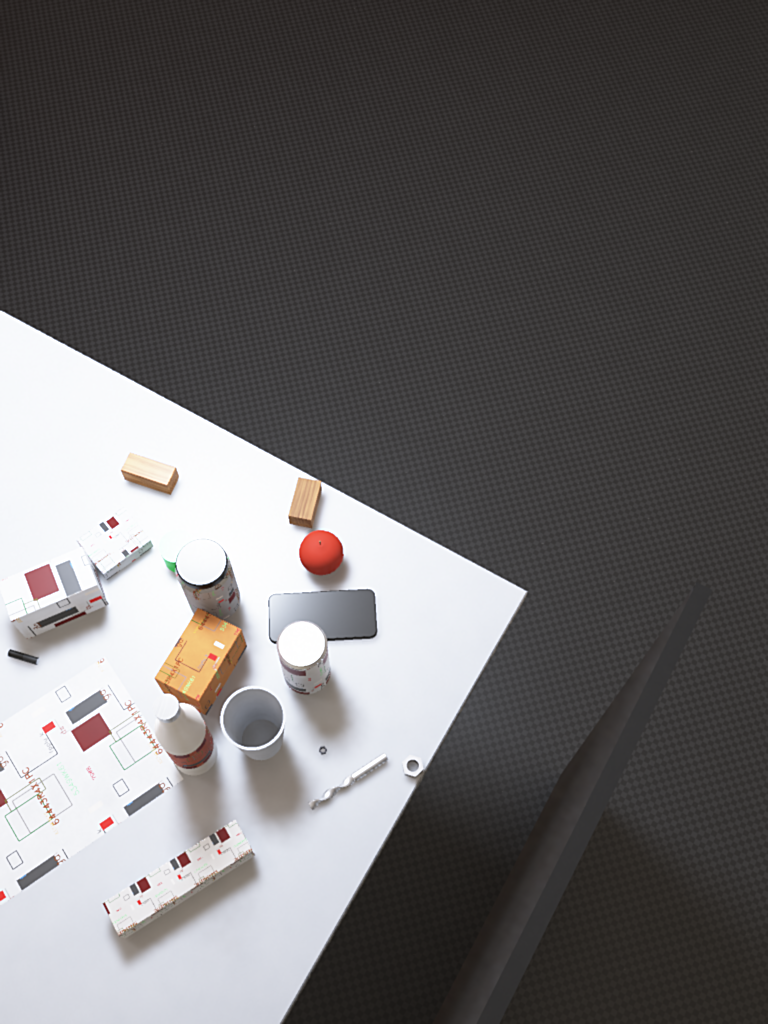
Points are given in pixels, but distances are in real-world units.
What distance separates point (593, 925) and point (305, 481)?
114.1 cm

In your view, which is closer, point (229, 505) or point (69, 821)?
point (69, 821)

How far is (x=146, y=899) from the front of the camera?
4.443ft

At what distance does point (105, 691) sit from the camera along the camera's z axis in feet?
4.949

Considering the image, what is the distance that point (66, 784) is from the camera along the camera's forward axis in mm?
1453

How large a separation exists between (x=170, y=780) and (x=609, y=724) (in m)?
0.609

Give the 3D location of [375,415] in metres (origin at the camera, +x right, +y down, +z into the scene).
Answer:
(-0.021, -0.234, 2.650)

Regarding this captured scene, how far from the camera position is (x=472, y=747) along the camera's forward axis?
7.554 feet

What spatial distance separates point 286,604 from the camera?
1.557 metres

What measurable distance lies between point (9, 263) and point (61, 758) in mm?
1767

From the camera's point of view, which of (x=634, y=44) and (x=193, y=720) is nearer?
(x=193, y=720)

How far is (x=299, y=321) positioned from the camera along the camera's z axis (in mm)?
2767

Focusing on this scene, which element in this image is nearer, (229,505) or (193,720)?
(193,720)

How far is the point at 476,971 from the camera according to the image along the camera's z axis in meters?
1.565

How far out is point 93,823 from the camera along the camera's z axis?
1432mm

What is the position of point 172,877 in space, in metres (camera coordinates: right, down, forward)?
(-0.264, 0.456, 1.366)

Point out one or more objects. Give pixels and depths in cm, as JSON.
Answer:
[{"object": "jar", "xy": [208, 578], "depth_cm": 143.3}, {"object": "box", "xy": [178, 879], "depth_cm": 136.5}]

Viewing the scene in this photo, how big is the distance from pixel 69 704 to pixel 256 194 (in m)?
1.829
